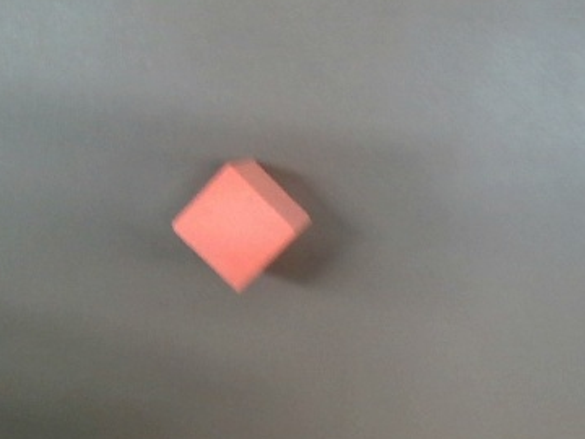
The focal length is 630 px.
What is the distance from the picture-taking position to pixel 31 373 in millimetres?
536

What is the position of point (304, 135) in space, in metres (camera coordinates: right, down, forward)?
(0.010, -0.060, 0.454)

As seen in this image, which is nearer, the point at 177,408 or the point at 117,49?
the point at 117,49

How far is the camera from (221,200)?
41.6 centimetres

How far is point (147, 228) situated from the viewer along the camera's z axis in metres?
0.49

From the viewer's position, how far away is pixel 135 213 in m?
0.49

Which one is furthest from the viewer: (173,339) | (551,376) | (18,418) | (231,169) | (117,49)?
(18,418)

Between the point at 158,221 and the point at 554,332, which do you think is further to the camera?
the point at 158,221

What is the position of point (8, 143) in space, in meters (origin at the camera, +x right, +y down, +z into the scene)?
(-0.216, -0.058, 0.505)

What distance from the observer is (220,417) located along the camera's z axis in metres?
0.51

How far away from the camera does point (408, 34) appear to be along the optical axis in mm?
427

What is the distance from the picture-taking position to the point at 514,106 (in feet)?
1.38

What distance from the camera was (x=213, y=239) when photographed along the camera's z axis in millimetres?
421

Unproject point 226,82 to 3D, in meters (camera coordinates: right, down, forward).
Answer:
(-0.046, -0.098, 0.460)

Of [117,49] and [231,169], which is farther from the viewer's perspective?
[117,49]

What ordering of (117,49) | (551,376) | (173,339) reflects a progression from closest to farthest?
(551,376), (117,49), (173,339)

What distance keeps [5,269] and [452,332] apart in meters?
0.35

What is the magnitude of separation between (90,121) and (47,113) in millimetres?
34

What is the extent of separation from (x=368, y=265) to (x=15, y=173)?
11.08 inches

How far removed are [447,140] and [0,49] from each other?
338 millimetres

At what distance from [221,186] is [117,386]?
0.696 feet

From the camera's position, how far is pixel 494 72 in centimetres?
41.8

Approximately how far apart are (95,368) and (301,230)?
0.22m
